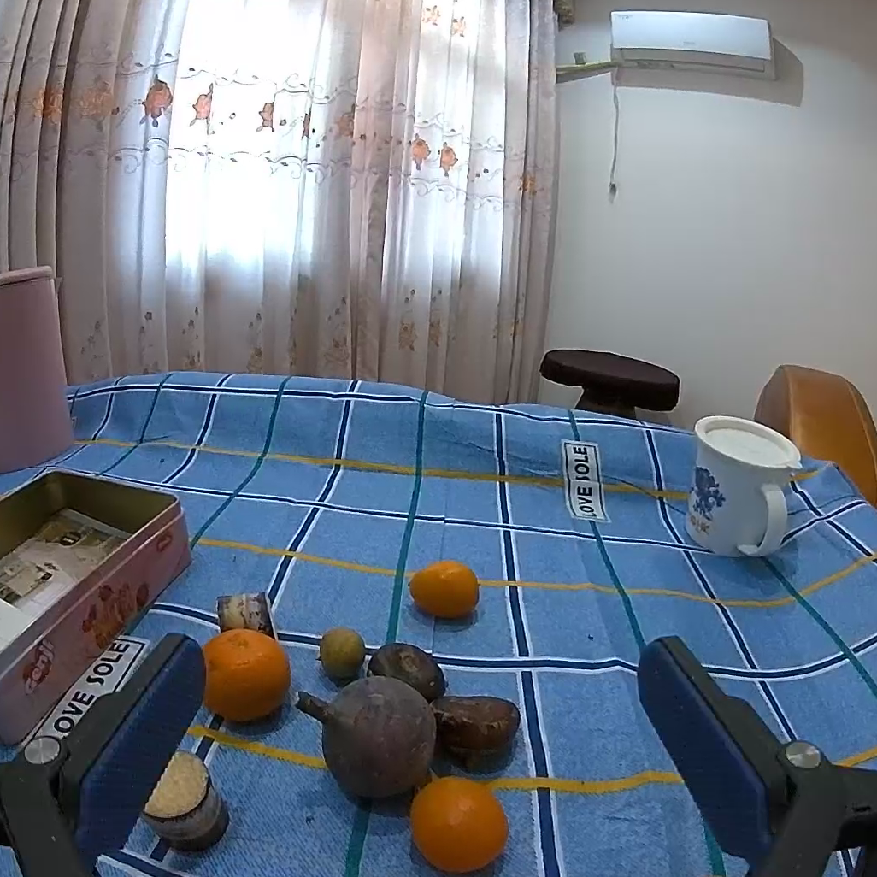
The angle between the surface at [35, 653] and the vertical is 5°.
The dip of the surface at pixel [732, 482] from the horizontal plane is 83°.
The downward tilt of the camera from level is 20°.
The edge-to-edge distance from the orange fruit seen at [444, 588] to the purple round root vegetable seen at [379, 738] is 4.1 inches.
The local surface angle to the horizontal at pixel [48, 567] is 1°.
